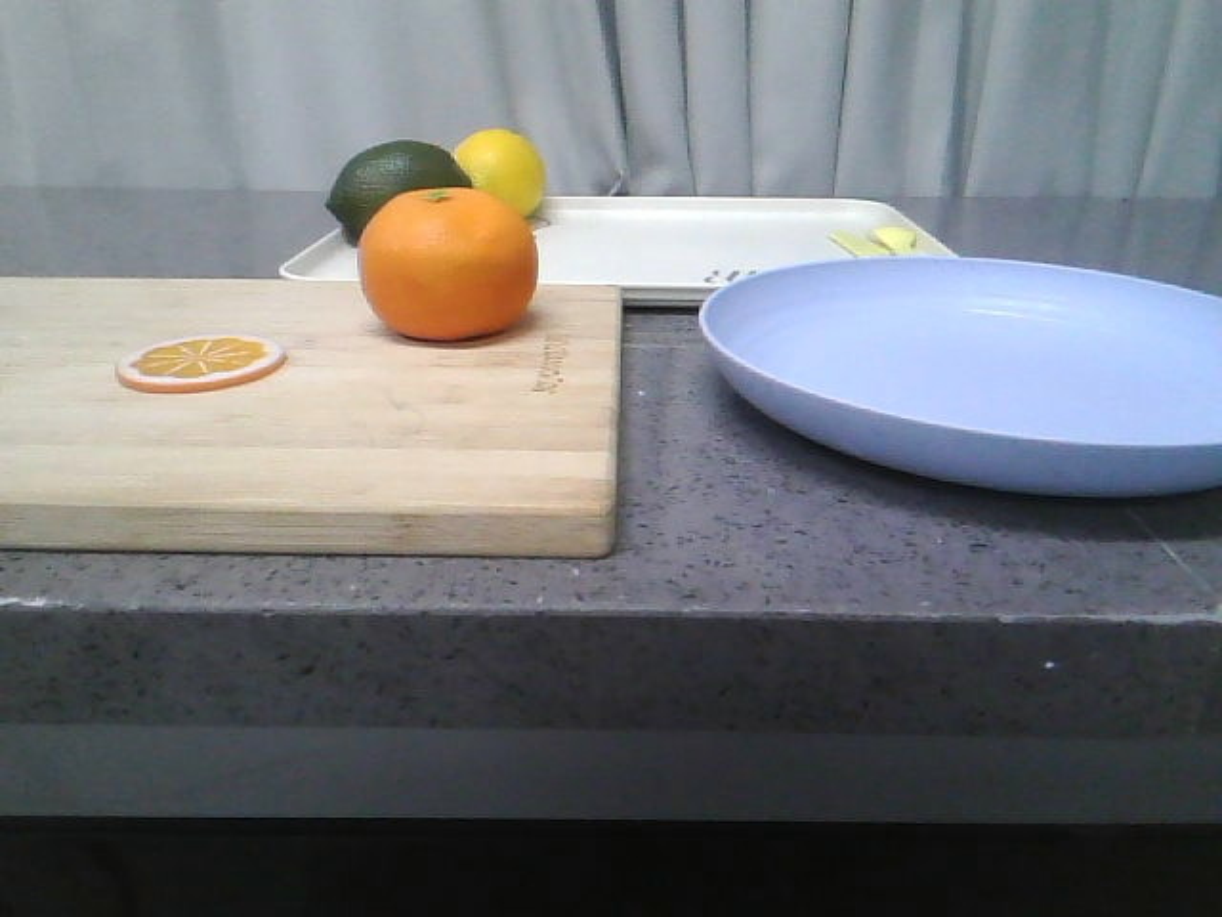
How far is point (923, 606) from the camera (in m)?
0.244
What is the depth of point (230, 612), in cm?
24.5
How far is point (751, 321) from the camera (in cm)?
41.8
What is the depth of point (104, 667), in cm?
25.1
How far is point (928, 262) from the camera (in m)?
0.460
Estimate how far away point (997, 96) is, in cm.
79.0
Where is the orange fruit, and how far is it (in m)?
(440, 264), 0.362 m
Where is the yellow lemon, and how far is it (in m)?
(499, 163), 0.638 m
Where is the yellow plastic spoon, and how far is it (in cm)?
(896, 239), 60.1 cm
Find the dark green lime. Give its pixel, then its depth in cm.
(379, 174), 58.4 cm
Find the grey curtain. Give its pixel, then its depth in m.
(615, 98), 0.801 m
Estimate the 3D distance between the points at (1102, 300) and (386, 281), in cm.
31.7
